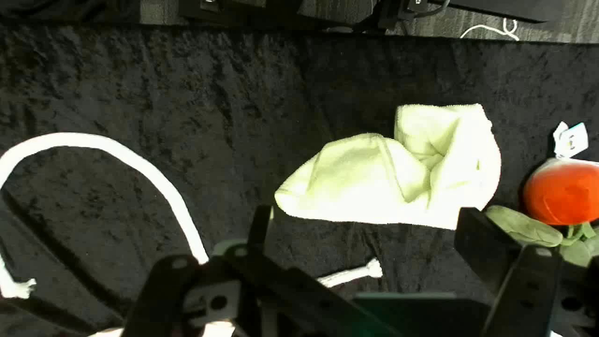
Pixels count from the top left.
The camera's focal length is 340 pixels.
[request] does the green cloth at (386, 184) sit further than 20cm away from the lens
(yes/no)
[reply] yes
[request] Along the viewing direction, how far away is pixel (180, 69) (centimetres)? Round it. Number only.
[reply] 35
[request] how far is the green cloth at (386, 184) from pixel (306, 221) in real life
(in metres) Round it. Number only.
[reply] 0.11
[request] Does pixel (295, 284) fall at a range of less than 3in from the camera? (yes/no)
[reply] no
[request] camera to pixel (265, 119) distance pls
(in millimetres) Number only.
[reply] 374
